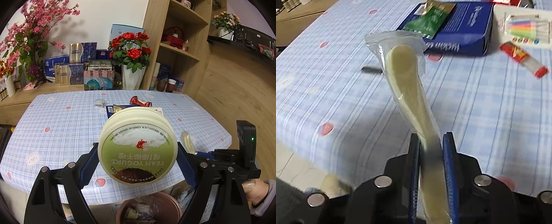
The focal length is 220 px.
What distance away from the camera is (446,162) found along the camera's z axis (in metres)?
0.095

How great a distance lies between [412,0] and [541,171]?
0.502 m

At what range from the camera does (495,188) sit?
0.246ft

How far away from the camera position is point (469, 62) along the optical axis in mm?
311

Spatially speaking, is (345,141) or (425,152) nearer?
(425,152)

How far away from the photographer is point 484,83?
278 millimetres

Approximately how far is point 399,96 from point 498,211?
0.077 meters

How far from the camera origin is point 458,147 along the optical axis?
23.6 centimetres

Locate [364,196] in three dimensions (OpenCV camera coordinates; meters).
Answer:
(-0.019, 0.031, 0.074)

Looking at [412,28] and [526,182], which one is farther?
[412,28]

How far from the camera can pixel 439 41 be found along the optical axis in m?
0.304

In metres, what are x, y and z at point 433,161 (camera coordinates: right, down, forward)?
(0.010, 0.027, 0.112)

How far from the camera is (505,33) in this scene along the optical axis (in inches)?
12.33

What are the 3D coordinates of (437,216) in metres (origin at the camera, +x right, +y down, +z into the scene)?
(0.012, 0.058, 0.108)

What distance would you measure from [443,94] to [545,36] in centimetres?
19.0

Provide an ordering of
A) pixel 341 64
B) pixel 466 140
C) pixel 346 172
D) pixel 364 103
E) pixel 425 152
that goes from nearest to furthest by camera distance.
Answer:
1. pixel 425 152
2. pixel 466 140
3. pixel 346 172
4. pixel 364 103
5. pixel 341 64

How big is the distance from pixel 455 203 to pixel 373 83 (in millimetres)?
295

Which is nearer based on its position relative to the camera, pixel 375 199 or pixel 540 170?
pixel 375 199

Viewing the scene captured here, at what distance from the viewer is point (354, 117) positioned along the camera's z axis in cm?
31.1

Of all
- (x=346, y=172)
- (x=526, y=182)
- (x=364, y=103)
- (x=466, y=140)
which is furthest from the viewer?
(x=364, y=103)

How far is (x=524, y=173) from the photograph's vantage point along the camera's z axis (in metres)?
0.193

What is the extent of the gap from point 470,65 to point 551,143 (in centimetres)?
16.4

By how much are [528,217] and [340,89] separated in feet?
1.147
